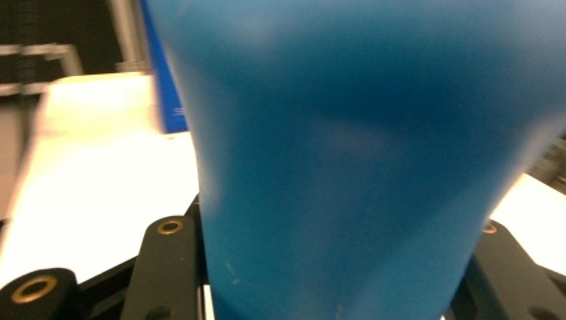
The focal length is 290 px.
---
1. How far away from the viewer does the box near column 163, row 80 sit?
33.6 centimetres
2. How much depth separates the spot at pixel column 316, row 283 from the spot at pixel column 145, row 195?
21.8 centimetres
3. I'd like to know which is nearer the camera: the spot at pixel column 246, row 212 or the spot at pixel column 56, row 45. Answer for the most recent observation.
the spot at pixel column 246, row 212
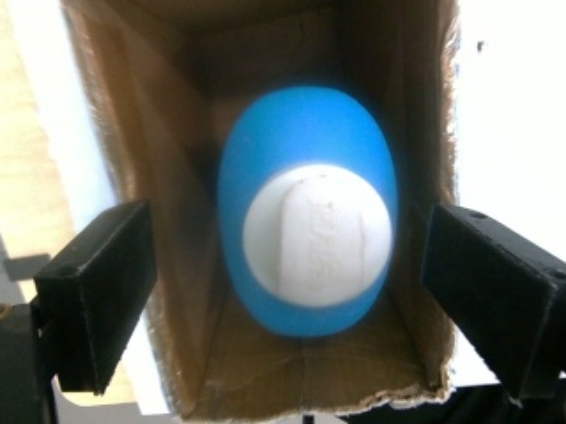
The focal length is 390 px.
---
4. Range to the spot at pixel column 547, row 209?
28.2 centimetres
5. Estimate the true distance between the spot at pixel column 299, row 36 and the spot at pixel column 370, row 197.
20.9 centimetres
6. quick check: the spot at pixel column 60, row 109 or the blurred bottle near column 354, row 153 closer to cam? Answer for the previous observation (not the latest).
the blurred bottle near column 354, row 153
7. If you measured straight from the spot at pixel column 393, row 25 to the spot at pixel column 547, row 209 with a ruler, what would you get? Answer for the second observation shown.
21.6 centimetres
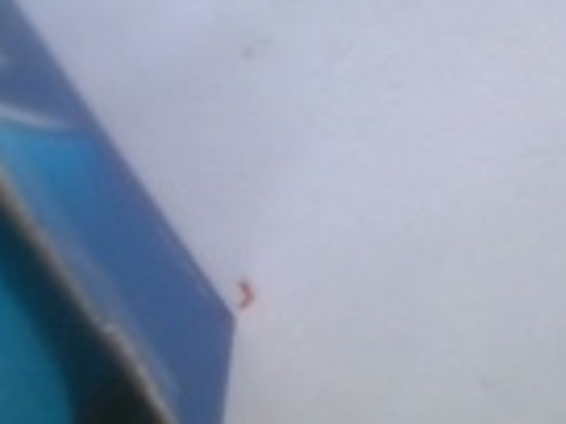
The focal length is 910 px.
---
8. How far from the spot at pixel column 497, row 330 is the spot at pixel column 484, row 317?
0.7 centimetres
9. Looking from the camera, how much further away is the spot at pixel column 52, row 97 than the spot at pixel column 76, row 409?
8.2 centimetres
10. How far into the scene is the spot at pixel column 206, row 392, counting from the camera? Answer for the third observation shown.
24.6 centimetres
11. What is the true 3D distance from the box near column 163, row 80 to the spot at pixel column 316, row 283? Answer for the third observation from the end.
33.2 centimetres
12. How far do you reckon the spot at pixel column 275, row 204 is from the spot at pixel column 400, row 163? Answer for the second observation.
8.8 centimetres
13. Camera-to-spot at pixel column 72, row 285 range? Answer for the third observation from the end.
6.1 centimetres
